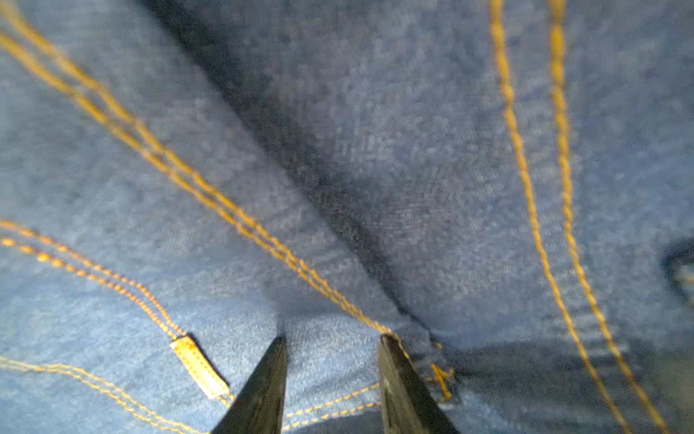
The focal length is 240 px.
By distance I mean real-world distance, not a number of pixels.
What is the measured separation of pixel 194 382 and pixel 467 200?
13.0cm

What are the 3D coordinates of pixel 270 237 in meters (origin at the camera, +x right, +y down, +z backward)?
(-0.020, 0.007, -0.076)

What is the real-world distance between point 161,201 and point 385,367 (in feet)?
0.29

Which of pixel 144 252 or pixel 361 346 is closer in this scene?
pixel 144 252

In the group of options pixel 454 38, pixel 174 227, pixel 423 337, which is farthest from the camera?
pixel 423 337

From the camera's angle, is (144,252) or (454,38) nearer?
(454,38)

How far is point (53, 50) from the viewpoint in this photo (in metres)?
0.05

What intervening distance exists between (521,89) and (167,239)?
9.7 cm

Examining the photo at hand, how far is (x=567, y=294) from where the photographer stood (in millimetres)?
75

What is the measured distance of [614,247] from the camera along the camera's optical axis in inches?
2.58

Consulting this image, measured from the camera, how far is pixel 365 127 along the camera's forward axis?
0.203ft

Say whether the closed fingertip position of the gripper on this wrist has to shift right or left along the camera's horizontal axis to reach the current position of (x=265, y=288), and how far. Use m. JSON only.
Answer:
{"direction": "left", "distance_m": 0.023}

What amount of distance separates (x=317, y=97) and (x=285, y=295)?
6.1 centimetres

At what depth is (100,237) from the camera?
6.8 centimetres

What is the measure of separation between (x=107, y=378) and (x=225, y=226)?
0.316 feet

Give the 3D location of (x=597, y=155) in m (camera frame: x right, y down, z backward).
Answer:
(0.060, -0.012, -0.056)

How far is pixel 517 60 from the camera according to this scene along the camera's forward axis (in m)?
0.05

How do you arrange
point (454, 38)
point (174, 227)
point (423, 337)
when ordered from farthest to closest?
1. point (423, 337)
2. point (174, 227)
3. point (454, 38)

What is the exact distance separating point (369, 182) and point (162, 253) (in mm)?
65

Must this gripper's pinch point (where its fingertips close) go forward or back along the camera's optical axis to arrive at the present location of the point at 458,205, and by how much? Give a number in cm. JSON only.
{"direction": "back", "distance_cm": 2.5}

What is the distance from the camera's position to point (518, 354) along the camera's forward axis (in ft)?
0.29

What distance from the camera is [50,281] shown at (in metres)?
0.08

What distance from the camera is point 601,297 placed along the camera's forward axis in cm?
7.3

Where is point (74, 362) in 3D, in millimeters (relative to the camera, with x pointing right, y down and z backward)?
(-106, 57, -99)

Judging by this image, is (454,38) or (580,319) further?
(580,319)

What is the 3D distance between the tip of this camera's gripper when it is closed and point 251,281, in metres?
0.04

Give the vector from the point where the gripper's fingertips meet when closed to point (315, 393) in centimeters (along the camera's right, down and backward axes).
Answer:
(-0.7, 2.3, -1.1)
